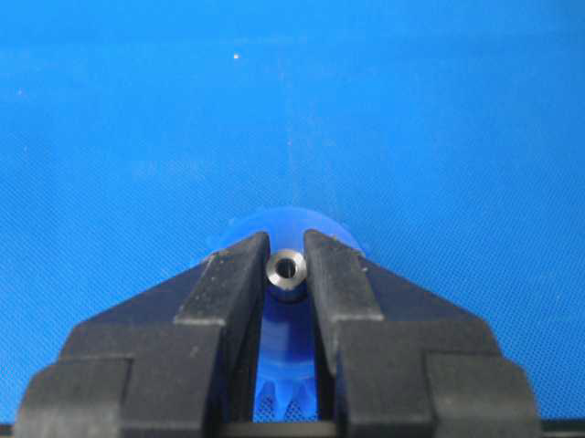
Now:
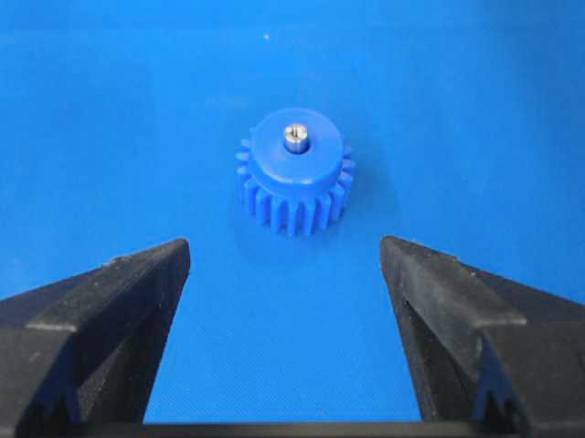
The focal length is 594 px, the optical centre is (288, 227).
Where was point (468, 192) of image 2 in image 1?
[558, 332]
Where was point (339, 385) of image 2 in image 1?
out of view
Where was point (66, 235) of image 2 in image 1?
out of view
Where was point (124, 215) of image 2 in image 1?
out of view
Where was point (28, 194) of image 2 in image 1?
out of view
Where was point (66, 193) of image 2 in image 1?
out of view
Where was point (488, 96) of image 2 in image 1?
[573, 154]
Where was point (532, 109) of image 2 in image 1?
out of view
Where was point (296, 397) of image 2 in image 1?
out of view
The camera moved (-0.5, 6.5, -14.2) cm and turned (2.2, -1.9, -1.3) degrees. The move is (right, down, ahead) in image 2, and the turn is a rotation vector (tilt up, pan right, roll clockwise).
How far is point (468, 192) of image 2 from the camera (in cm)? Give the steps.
In image 1: (558, 332)
Lens distortion: small
Corrected for the turn = (558, 332) rotated by (-2.2, 1.9, 1.3) degrees = (582, 364)
Shift in y = 364 - 192 = 172 px
Pixels from centre = 364 - 227 = 137 px
Depth = (focal length * move down - pixels from centre * move ahead) / shift = (594 * 6.5 - 137 * (-14.2)) / 172 = (3861 - (-1945.4)) / 172 = 5806.4 / 172 = 33.8 cm
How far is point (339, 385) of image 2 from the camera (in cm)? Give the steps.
In image 1: out of view, so can't triangulate
Estimated depth ~ 28.7 cm
